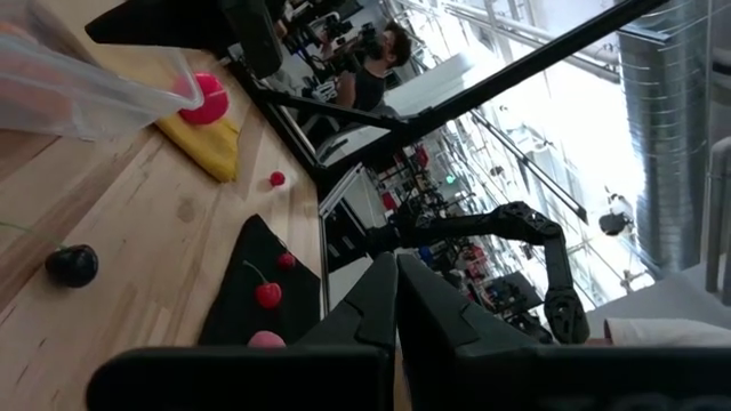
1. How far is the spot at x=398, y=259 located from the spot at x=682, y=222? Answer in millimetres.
3345 millimetres
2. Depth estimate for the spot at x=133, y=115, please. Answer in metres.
0.267 metres
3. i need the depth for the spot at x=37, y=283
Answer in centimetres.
20.6 centimetres
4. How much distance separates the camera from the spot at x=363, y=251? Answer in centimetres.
95.1 centimetres
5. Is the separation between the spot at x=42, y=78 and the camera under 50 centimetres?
Yes
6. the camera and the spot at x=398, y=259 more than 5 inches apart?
No
